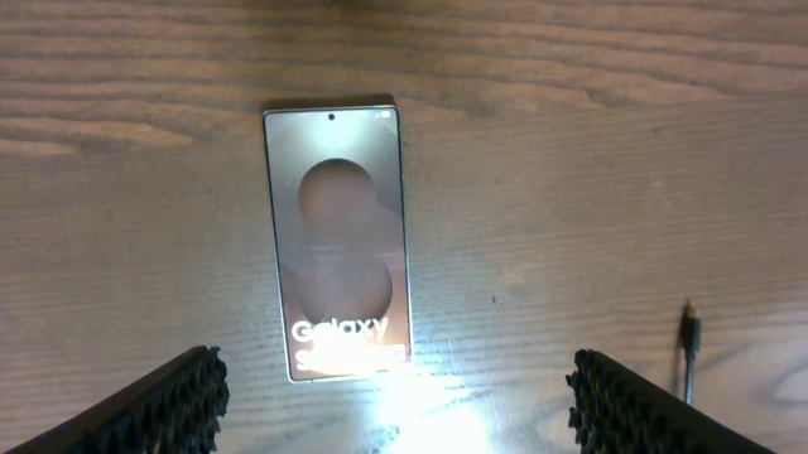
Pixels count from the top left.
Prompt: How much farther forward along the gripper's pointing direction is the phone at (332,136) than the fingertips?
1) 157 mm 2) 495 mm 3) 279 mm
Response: 1

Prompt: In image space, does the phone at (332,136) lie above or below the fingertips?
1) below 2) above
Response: 2

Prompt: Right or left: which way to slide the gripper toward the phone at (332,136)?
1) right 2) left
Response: 2

